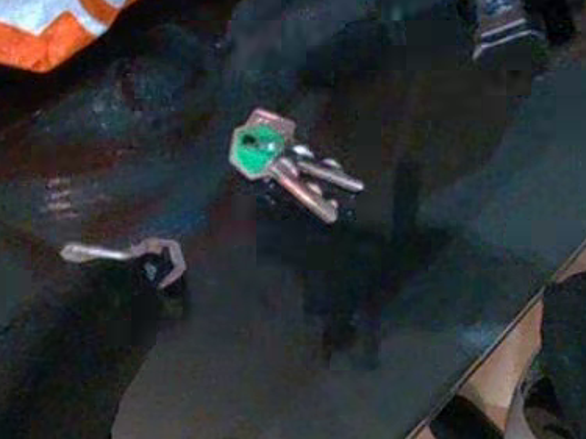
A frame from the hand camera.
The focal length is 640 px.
What depth does the camera see the point at <13, 227> at, in cm? Format: JSON
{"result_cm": 24.8}

Next, the distance between the point at <314, 161> and the point at <508, 80>. Answer in cm. Format: JSON
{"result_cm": 12.6}

Find the depth of the point at <508, 80>. Answer in cm. Format: JSON
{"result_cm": 13.2}

